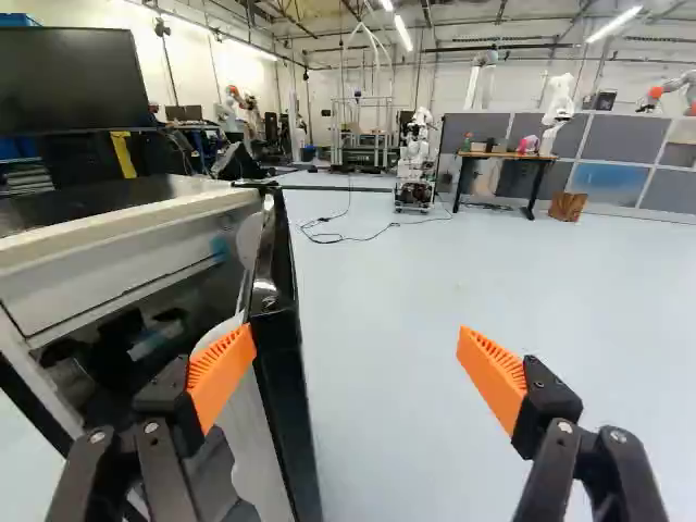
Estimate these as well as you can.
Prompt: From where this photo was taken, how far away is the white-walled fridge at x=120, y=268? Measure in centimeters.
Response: That's 41.7 centimeters.

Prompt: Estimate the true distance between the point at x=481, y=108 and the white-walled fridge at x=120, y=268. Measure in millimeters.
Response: About 4762 millimeters.

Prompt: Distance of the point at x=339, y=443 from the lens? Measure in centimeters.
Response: It's 84.8 centimeters away.

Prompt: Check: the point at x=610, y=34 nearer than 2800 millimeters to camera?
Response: nope

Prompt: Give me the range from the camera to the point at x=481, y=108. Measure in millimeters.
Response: Roughly 3839 millimeters from the viewpoint.

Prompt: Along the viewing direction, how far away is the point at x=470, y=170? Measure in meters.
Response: 3.660 meters from the camera.

